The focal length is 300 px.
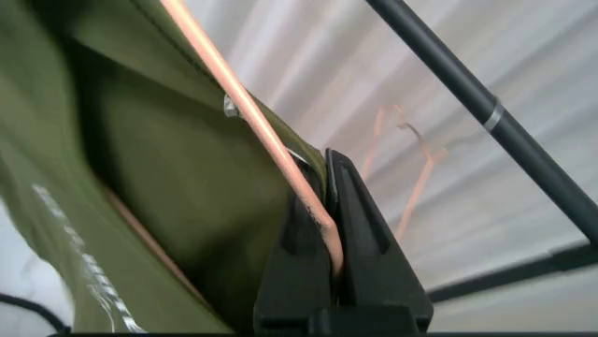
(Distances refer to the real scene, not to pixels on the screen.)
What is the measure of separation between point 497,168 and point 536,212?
165 mm

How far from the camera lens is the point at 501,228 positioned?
912 millimetres

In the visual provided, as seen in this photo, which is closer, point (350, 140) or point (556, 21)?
point (556, 21)

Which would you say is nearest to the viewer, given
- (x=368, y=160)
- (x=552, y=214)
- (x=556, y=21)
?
(x=556, y=21)

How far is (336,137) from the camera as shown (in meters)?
1.116

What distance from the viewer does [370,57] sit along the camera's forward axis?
3.037ft

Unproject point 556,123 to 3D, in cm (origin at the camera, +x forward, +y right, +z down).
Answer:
(71.6, 62.6, -10.5)

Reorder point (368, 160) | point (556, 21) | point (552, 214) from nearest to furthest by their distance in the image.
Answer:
point (556, 21) → point (552, 214) → point (368, 160)

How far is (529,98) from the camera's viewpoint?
2.380 feet

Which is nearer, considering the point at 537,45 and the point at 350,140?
the point at 537,45

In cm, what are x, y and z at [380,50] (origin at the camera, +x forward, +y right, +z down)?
(90.0, 25.3, -34.7)

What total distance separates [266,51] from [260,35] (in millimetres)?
63

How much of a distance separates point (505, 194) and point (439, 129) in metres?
0.263

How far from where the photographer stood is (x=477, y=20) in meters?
0.714

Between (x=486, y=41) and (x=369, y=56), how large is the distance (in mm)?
313

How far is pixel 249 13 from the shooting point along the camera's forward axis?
109.3 centimetres

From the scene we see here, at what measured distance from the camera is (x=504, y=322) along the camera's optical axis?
40.01 inches

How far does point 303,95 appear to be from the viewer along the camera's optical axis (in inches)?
44.27

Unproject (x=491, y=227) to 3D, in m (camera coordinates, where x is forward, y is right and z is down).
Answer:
(0.930, 0.606, 0.190)

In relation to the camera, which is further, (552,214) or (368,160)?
(368,160)

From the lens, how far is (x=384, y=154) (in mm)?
1035

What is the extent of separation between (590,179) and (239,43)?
1160 mm

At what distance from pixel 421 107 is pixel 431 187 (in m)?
0.268
